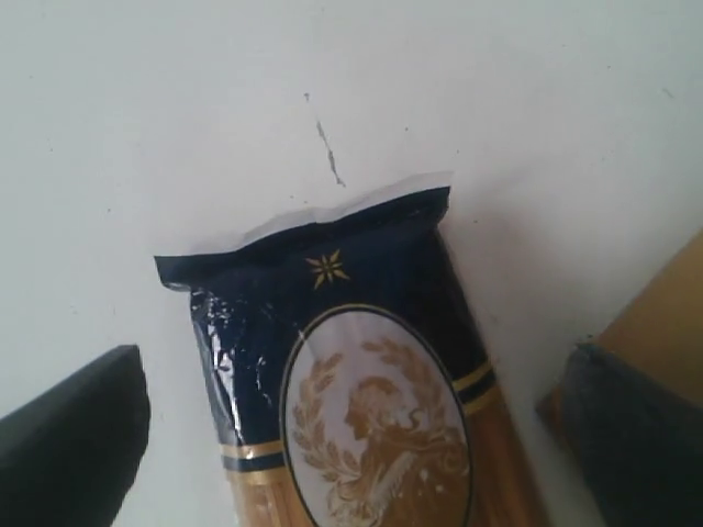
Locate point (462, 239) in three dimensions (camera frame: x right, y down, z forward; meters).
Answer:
(0.044, 0.000, 0.209)

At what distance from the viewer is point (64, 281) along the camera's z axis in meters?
0.19

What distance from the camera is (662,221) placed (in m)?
0.22

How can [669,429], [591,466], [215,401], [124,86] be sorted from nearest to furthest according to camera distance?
[669,429] → [591,466] → [215,401] → [124,86]

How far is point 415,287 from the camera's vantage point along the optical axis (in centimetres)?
17.4

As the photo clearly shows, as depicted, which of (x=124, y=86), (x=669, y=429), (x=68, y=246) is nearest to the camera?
(x=669, y=429)

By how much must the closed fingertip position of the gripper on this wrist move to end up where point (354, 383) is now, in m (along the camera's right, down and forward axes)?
(0.000, 0.011, 0.040)

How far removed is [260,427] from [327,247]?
58 millimetres

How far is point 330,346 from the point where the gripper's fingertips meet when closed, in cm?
4.4

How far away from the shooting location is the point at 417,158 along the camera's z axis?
218 millimetres

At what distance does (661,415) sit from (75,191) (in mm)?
196

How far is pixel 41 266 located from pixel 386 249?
0.12 metres

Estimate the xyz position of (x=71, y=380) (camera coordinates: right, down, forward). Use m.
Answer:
(-0.050, 0.025, 0.098)

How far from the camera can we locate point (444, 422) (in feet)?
0.52

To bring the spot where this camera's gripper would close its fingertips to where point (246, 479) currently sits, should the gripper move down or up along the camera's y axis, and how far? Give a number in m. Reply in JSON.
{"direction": "down", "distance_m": 0.037}

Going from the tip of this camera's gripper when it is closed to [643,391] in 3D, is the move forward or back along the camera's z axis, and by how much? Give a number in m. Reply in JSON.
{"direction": "back", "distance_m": 0.026}

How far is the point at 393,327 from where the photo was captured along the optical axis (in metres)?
0.17

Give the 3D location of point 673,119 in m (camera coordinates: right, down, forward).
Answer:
(0.138, -0.051, 0.233)

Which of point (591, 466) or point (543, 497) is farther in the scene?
point (543, 497)

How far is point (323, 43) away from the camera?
0.759 ft

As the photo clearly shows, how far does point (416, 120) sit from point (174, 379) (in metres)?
0.14

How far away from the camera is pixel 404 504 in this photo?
15.1cm

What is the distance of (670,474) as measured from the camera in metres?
0.08

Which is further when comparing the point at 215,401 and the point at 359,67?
the point at 359,67

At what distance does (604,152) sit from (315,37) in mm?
130

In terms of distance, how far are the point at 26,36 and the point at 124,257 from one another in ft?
0.34

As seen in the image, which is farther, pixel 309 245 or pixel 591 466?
pixel 309 245
